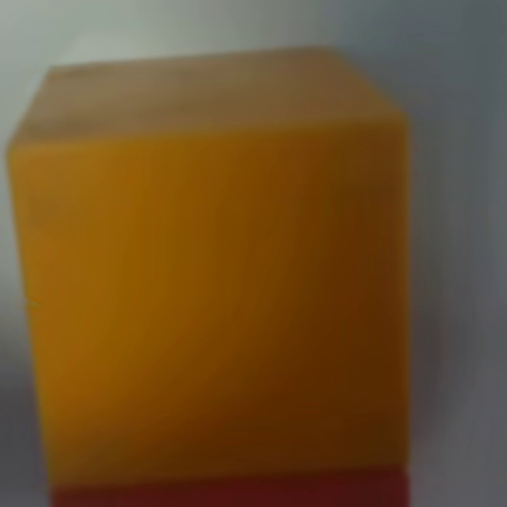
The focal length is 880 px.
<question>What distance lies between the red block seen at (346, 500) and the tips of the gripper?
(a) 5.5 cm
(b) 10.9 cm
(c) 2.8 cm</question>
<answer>(c)</answer>
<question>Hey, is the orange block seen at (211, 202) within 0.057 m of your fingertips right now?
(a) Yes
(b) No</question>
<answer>(a)</answer>
